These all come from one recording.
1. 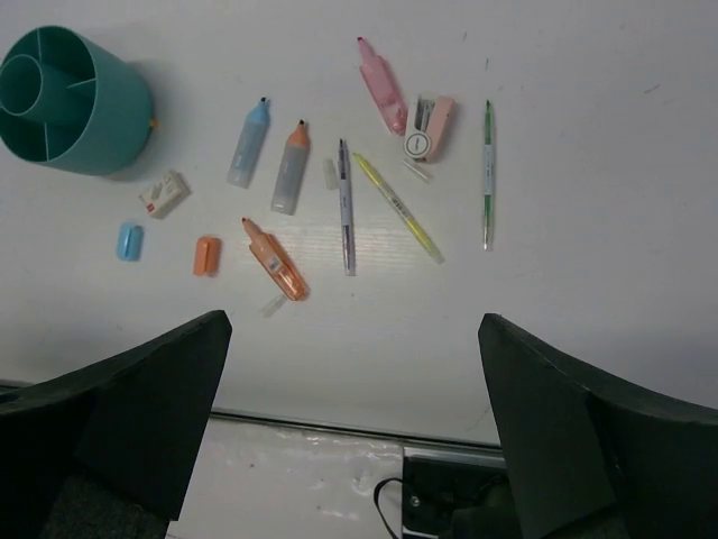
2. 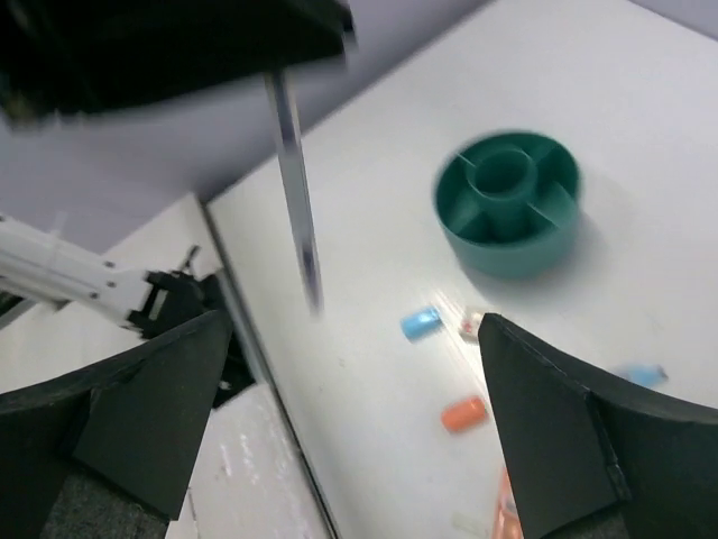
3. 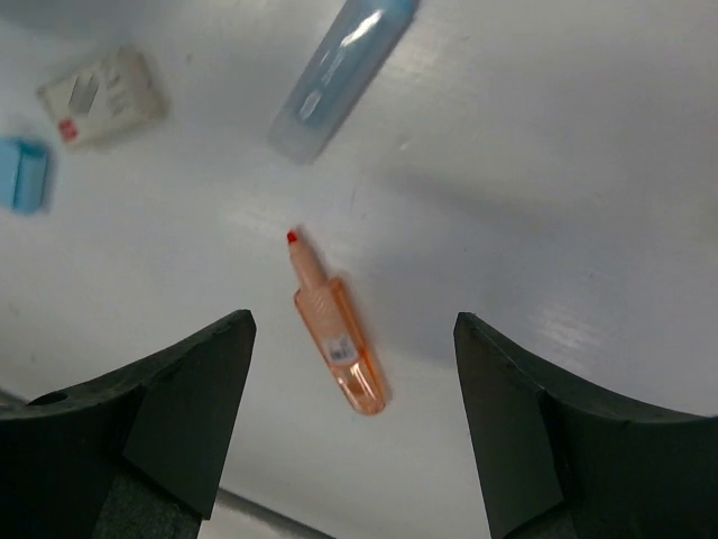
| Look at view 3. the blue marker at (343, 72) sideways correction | left 0.6 centimetres |
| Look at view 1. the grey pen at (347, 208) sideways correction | left 1.9 centimetres |
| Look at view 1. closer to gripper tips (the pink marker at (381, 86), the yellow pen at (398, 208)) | the yellow pen |
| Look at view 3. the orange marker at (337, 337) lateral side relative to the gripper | left |
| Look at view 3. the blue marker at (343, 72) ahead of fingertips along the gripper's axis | 10.0 centimetres |
